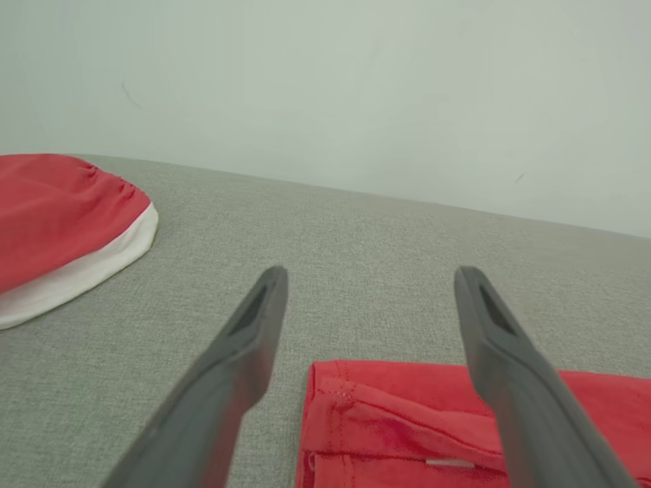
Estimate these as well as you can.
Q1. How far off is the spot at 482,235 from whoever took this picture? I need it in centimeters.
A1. 40.8 cm

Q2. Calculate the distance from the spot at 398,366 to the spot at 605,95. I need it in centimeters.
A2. 55.7 cm

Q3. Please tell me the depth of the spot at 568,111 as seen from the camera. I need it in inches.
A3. 22.7 in

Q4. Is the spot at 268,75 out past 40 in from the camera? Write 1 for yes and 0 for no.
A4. 0

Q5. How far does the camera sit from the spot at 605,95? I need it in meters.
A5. 0.560 m

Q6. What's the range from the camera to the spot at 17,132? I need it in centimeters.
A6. 61.3 cm

